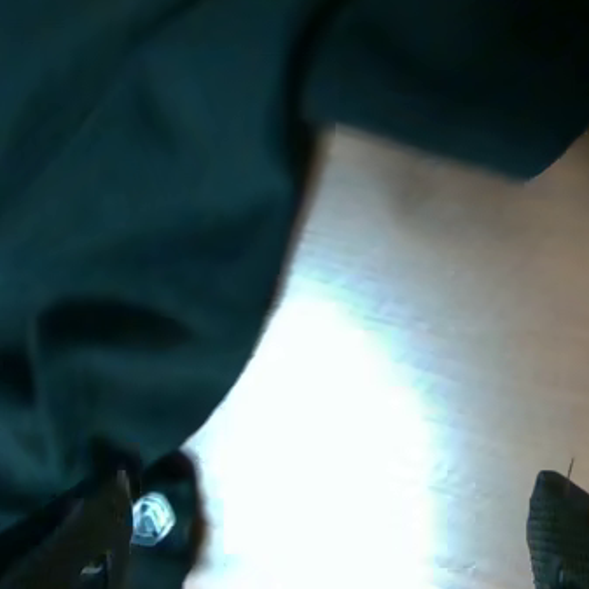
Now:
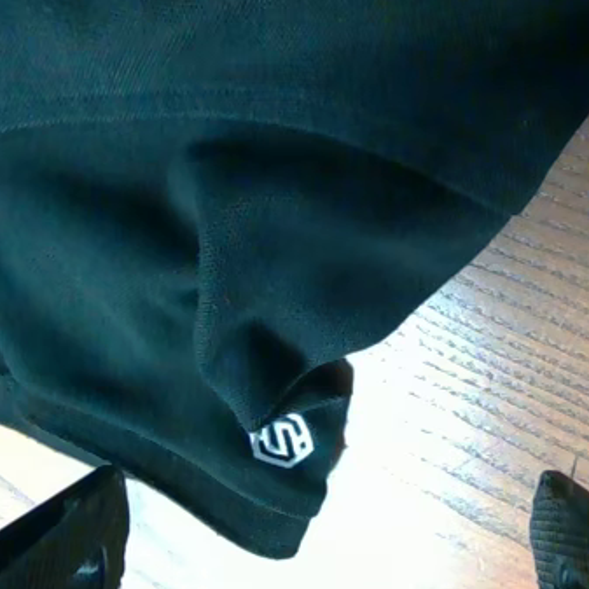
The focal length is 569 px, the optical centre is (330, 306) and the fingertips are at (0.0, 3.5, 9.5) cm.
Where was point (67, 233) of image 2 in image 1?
out of view
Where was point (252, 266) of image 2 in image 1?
[86, 395]
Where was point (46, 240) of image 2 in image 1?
out of view
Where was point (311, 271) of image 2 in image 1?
[128, 393]
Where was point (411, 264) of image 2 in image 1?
[197, 376]
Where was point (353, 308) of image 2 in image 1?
[165, 414]
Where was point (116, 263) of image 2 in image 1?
out of view
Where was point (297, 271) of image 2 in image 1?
[118, 395]
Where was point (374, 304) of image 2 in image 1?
[180, 409]
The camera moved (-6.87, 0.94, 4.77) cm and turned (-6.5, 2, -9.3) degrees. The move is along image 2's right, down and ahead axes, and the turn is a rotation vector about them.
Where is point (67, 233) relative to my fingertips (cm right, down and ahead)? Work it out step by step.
Match in image 1: out of view, so can't triangulate
Depth ~ 15.2 cm
Right of the camera = (x - centre x) * depth / focal length = (67 - 330) * 15.2 / 569 = -7.0 cm
Down from the camera = (y - centre y) * depth / focal length = (233 - 306) * 15.2 / 569 = -2.0 cm
Offset = (right, down, depth) - fingertips = (-7.0, -2.0, 15.2) - (0.0, 3.5, 9.5) = (-7.0, -5.5, 5.7) cm
Between the fingers? no
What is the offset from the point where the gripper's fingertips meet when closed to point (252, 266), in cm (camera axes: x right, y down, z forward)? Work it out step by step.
Match in image 1: (86, 395)
Lens distortion: small
Without the rotation = (86, 395) rotated by (6.5, -2, 9.3) degrees = (58, 289)
Parallax in x = 58 - 252 = -194 px
Pixels from centre = 58 - 330 = -272 px
Depth = (focal length * move right - pixels from centre * move ahead) / parallax = (569 * (-6.87) - (-272) * 4.77) / (-194) = (-3909.03 - (-1297.44)) / (-194) = -2611.59 / (-194) = 13.5 cm
Right of the camera = (x - centre x) * depth / focal length = (252 - 330) * 13.5 / 569 = -1.9 cm
Down from the camera = (y - centre y) * depth / focal length = (266 - 306) * 13.5 / 569 = -0.9 cm
Offset = (right, down, depth) - fingertips = (-1.9, -0.9, 13.5) - (0.0, 3.5, 9.5) = (-1.9, -4.4, 4.0) cm
Between the fingers? no
